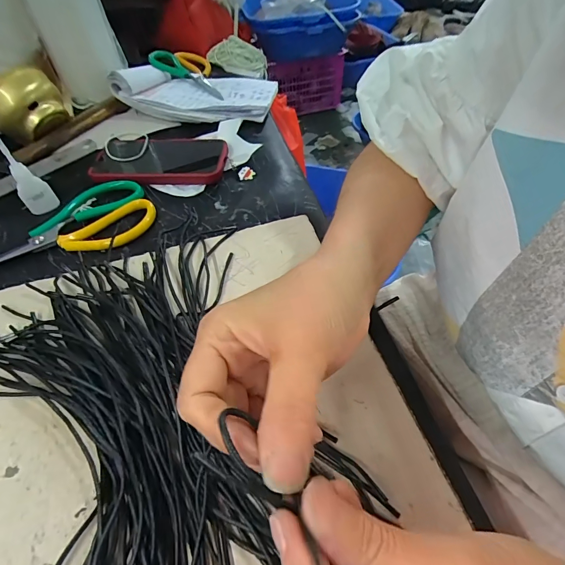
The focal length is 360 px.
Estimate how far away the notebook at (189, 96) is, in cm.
53.5
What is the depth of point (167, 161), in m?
0.451
